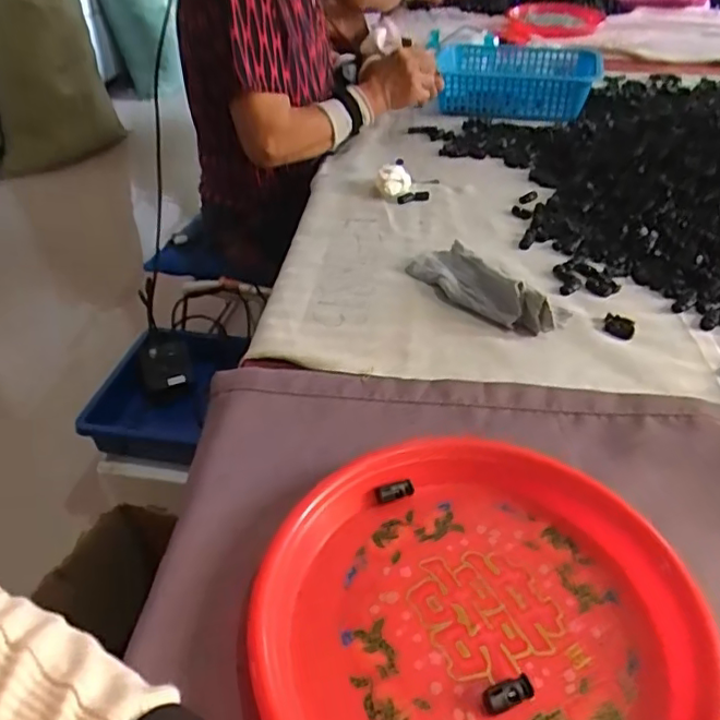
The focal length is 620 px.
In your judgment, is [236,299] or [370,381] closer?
[370,381]

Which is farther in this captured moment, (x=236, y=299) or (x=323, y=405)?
(x=236, y=299)

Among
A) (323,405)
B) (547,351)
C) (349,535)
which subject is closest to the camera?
(349,535)

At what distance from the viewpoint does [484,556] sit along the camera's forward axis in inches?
16.27

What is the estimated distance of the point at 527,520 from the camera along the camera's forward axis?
0.432 metres

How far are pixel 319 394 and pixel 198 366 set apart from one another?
20.22 inches

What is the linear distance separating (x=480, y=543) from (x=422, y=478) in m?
0.061

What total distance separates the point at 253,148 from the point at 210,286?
298mm

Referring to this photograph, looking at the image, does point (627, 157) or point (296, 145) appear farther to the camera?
point (296, 145)

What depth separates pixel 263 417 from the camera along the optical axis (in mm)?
524

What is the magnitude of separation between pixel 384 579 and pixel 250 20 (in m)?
0.816

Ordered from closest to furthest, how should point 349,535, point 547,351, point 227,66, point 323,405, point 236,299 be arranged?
point 349,535 < point 323,405 < point 547,351 < point 227,66 < point 236,299

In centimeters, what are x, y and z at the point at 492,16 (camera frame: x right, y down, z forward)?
(37.4, -96.8, 175.9)

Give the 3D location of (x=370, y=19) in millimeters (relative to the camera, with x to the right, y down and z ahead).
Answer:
(29, -964, 1764)

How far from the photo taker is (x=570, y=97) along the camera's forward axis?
43.58 inches

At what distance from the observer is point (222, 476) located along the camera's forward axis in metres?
0.484

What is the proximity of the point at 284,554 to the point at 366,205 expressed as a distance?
0.557m

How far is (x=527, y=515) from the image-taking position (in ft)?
1.424

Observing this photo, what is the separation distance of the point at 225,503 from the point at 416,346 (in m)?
0.231

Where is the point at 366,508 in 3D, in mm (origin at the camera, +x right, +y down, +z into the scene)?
(4, 105, 439)

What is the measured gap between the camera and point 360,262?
71.4 cm

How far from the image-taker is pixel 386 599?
1.281 ft

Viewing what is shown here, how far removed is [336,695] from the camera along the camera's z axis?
1.123 feet
